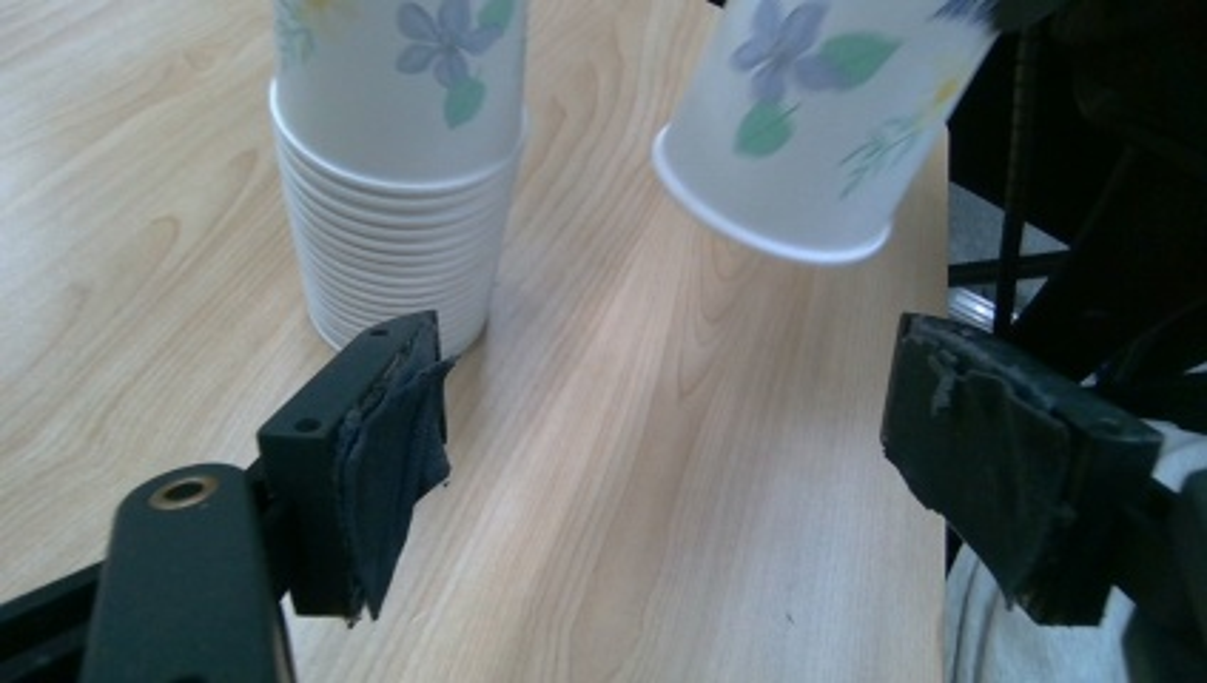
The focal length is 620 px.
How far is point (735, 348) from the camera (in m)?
0.291
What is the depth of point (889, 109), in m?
0.134
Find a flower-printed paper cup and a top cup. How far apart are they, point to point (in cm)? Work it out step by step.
Flower-printed paper cup: pixel (792, 140), depth ~ 14.1 cm
Top cup: pixel (399, 69), depth ~ 14.2 cm
Gap across the image ~ 9.2 cm
Depth gap = 14.2 - 14.1 = 0.1 cm
Distance = sqrt(gap across the image**2 + depth gap**2) = sqrt(9.2**2 + 0.1**2) = 9.2 cm
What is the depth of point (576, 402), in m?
0.253
